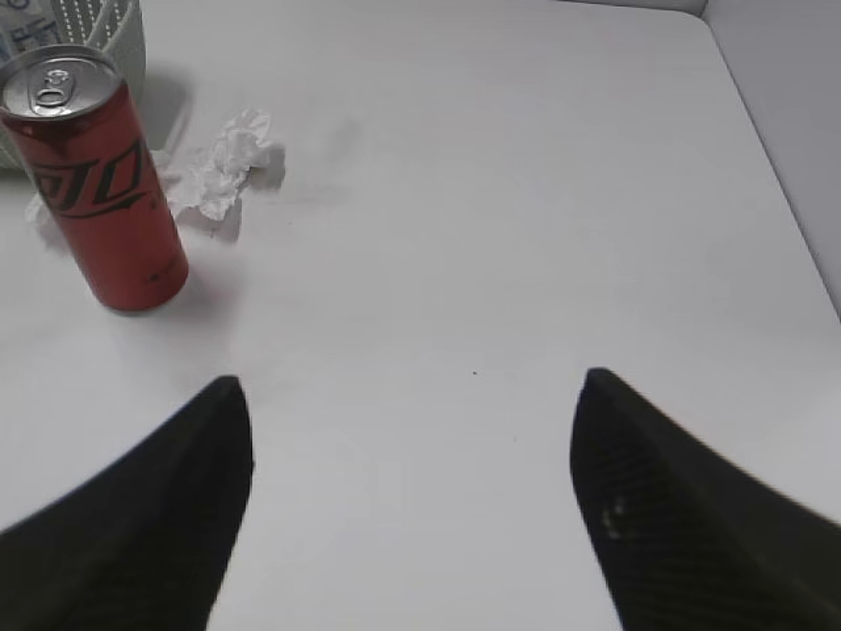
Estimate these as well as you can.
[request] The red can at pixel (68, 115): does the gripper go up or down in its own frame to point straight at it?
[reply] It's up in the gripper's frame.
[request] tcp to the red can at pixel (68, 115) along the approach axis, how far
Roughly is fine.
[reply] Estimated 7 inches.
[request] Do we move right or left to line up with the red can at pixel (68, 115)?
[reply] It's left for the red can at pixel (68, 115).
